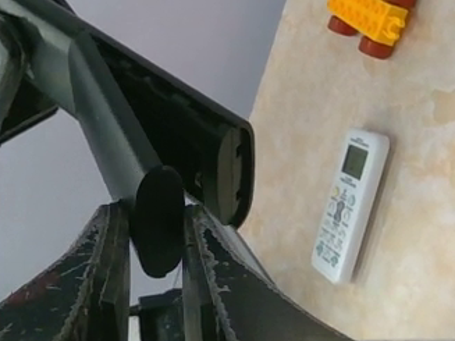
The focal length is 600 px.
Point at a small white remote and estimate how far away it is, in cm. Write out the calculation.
Location: (365, 149)
Edge pixels: (328, 278), (371, 132)
Size in pixels = sqrt((371 - 328)^2 + (278 - 132)^2) = 152 px
True size ≈ 12.9 cm
Distance = focal length * true size / size in pixels = 600 * 12.9 / 152 = 50.9 cm
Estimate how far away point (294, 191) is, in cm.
63.6
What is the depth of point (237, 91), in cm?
82.5
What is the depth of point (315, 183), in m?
0.600
